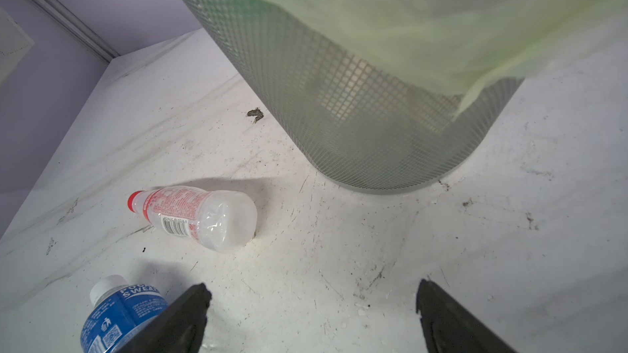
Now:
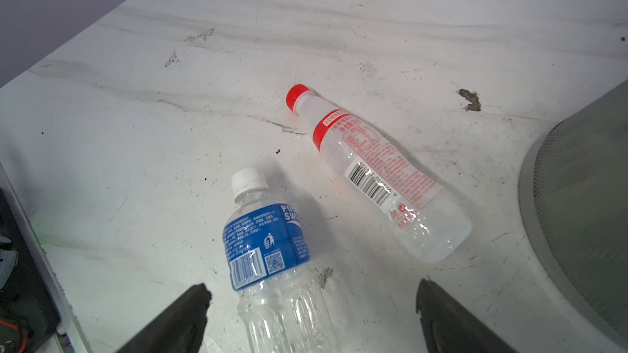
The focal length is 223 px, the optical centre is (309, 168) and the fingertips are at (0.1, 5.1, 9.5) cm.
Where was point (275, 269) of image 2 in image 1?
[113, 341]
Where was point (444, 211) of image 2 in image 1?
[212, 207]
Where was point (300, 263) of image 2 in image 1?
[143, 321]
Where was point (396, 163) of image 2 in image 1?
[183, 199]
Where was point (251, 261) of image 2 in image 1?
[94, 349]
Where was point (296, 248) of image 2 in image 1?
[136, 312]
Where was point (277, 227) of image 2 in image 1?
[113, 309]
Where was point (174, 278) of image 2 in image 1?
out of view
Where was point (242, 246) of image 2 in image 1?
[88, 344]
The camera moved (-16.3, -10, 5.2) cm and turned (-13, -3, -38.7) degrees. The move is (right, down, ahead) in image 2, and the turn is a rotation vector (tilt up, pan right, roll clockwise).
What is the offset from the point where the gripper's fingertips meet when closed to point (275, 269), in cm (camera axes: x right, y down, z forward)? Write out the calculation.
Same point in image 1: (113, 341)
Lens distortion: small
Corrected for the turn = (113, 341) rotated by (13, 3, 38.7) degrees = (103, 138)
Shift in x = 103 - 275 = -172 px
Pixels from centre = 103 - 309 = -206 px
Depth = (focal length · move right - pixels from centre · move ahead) / shift = (223 · (-16.3) - (-206) · 5.2) / (-172) = (-3634.9 - (-1071.2)) / (-172) = -2563.7 / (-172) = 14.9 cm
Right of the camera ≈ -2.3 cm
Down from the camera ≈ 6.3 cm
Offset = (right, down, depth) - fingertips = (-2.3, 6.3, 14.9) - (0.1, 5.1, 9.5) = (-2.4, 1.2, 5.4) cm
If I closed now, would that point be between the fingertips? no
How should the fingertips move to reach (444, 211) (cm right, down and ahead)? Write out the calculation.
Same point in image 1: (212, 207)
Lens distortion: small
Corrected for the turn = (212, 207) rotated by (13, 3, 38.7) degrees = (237, 94)
Shift in x = 237 - 444 = -207 px
Pixels from centre = 237 - 309 = -72 px
Depth = (focal length · move right - pixels from centre · move ahead) / shift = (223 · (-16.3) - (-72) · 5.2) / (-207) = (-3634.9 - (-374.4)) / (-207) = -3260.5 / (-207) = 15.8 cm
Right of the camera ≈ 9.6 cm
Down from the camera ≈ 2.8 cm
Offset = (right, down, depth) - fingertips = (9.6, 2.8, 15.8) - (0.1, 5.1, 9.5) = (9.5, -2.3, 6.3) cm
If I closed now, would that point be between the fingertips? no
